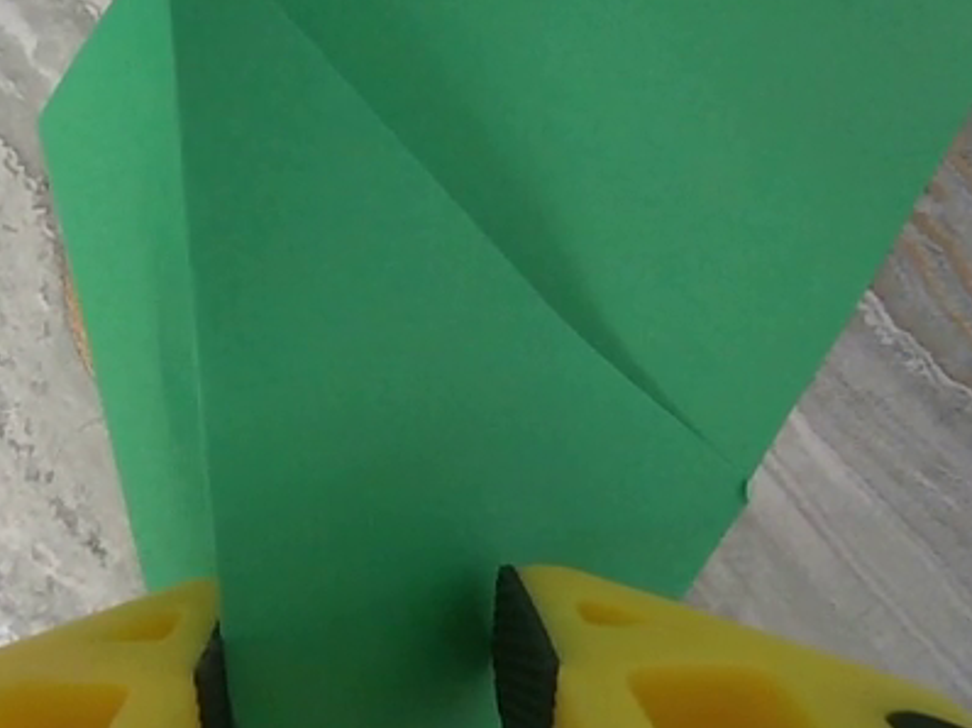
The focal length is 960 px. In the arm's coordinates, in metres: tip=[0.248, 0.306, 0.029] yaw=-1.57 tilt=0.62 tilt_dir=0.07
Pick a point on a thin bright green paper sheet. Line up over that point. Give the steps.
Thin bright green paper sheet: pixel (565, 138)
Where the gripper would land: (383, 603)
Offset right in the picture ≈ 0.022 m
Offset up in the picture ≈ 0.051 m
Picture right, in the arm's axes = (cos(yaw), sin(yaw)) = (cos(-1.57), sin(-1.57)) = (0.001, -1.000)
Picture up, in the arm's axes = (-sin(yaw), cos(yaw)) = (1.000, 0.001)
Move = offset right * picture right + offset up * picture up = 0.022 * (0.001, -1.000) + 0.051 * (1.000, 0.001) = (0.051, -0.022) m
Target = tip + move = (0.248, 0.306) + (0.051, -0.022) = (0.299, 0.284) m
Length of the move = sqrt(0.051^2 + (-0.022)^2) = 0.056 m
Lined up before moving (within 0.02 m)? 0.056 >= 0.02, so no
